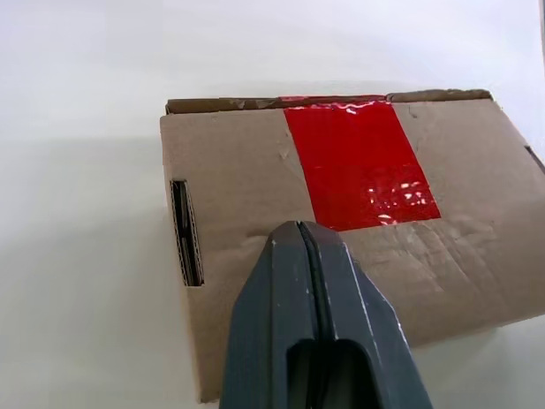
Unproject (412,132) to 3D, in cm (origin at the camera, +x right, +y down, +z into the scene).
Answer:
(5.2, -2.7, 13.0)

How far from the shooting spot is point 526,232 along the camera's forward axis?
114 millimetres

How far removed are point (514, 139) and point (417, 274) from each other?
3.10 inches

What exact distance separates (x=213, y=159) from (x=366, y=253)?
5.5cm

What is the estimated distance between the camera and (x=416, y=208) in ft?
0.37

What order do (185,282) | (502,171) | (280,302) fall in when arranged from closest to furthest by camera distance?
(280,302)
(185,282)
(502,171)

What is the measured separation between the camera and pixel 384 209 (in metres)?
0.11

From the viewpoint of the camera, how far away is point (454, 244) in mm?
109

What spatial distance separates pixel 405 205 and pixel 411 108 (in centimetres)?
4.6

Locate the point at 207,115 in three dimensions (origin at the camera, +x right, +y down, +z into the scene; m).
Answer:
(-0.022, -0.030, 0.116)

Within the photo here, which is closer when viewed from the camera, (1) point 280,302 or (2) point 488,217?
(1) point 280,302

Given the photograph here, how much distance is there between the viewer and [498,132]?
137 millimetres

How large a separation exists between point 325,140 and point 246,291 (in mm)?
71

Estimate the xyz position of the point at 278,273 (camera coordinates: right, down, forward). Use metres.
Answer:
(0.001, 0.013, 0.067)

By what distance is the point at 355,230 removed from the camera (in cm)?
10.7

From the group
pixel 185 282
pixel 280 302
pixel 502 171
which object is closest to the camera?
pixel 280 302

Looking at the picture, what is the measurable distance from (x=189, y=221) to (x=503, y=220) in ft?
0.34

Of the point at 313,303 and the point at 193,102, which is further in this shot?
the point at 193,102

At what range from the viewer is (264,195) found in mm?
106

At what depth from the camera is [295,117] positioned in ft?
0.40

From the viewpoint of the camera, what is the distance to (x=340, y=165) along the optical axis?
0.383 feet

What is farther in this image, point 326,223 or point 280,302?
point 326,223

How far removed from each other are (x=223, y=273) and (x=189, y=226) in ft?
0.06
